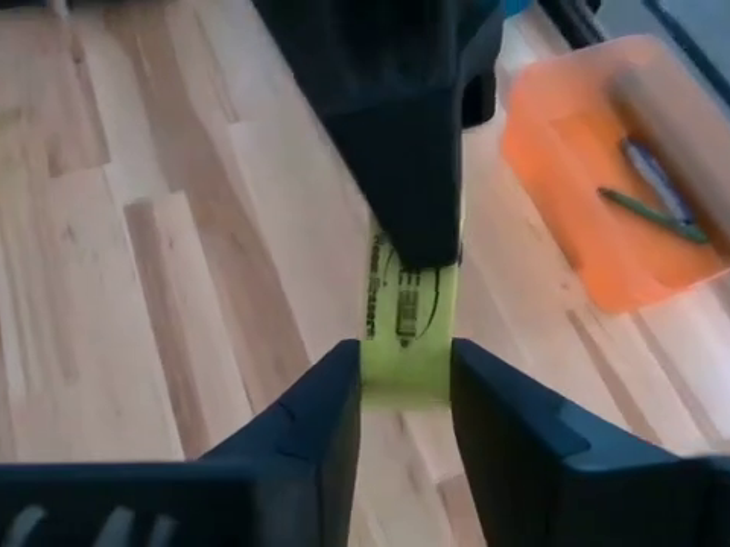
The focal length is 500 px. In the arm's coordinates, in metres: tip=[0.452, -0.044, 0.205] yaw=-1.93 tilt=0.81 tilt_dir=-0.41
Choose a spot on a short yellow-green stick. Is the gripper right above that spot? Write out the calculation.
Short yellow-green stick: pixel (409, 328)
Going straight down, the gripper lands at: (412, 357)
Offset right in the picture ≈ -0.001 m
Offset up in the picture ≈ 0.004 m
Picture right, in the arm's axes = (cos(yaw), sin(yaw)) = (cos(-1.93), sin(-1.93)) = (-0.352, -0.936)
Picture up, in the arm's axes = (-sin(yaw), cos(yaw)) = (0.936, -0.352)
Move = offset right × picture right + offset up × picture up = -0.001 × (-0.352, -0.936) + 0.004 × (0.936, -0.352) = (0.004, 0.000) m
New position = tip + move = (0.452, -0.044) + (0.004, 0.000) = (0.456, -0.044) m
Distance to move = √(0.004² + 0.000²) = 0.004 m
Lined up (within 0.02 m)? 0.004 < 0.02, so yes
